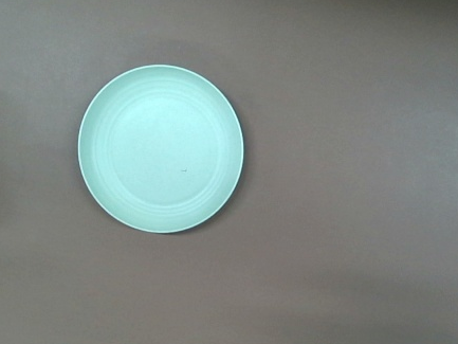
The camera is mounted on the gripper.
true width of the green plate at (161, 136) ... 23 cm
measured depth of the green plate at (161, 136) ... 57 cm
